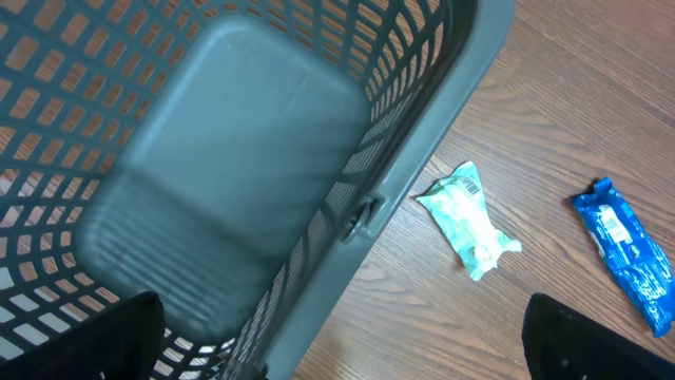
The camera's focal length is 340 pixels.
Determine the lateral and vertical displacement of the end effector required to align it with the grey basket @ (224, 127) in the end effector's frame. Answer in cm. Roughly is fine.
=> left: 14 centimetres, down: 4 centimetres
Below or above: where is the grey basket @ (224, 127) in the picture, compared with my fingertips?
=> above
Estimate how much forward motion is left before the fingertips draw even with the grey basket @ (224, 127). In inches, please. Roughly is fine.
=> 13 inches
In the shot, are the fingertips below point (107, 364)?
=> no
